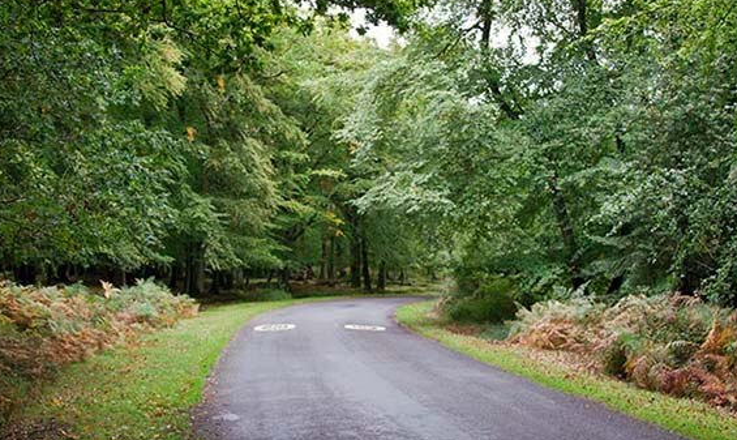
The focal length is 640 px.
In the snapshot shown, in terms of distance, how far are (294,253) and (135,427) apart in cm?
2962

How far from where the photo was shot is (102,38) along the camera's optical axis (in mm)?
7340

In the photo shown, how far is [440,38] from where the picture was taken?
728 inches

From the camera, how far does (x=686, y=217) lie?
37.8 ft

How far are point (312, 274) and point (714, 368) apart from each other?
46.9m

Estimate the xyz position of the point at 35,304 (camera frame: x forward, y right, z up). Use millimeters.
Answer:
(12752, -6717, -1712)

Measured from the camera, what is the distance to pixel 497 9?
17835 mm

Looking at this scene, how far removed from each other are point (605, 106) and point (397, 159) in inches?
242

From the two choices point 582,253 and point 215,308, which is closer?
point 582,253

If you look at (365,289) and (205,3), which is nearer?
(205,3)

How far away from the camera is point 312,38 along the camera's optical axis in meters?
32.0

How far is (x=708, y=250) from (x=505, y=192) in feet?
21.5

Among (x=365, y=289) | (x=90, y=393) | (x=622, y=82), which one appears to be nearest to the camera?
(x=90, y=393)

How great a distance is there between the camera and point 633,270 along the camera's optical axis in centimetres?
1424

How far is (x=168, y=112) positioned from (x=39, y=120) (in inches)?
787

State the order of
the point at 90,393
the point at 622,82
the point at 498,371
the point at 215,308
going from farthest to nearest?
the point at 215,308 → the point at 622,82 → the point at 498,371 → the point at 90,393

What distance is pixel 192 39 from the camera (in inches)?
277

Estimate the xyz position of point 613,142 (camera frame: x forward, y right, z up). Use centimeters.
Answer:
(1684, 633, 199)

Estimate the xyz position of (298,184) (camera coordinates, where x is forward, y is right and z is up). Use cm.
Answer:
(3303, -364, 182)

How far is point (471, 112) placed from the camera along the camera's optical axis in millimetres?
16481

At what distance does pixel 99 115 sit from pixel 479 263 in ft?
43.7

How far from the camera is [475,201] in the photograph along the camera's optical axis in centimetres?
1667

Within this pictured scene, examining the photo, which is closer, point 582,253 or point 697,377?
point 697,377
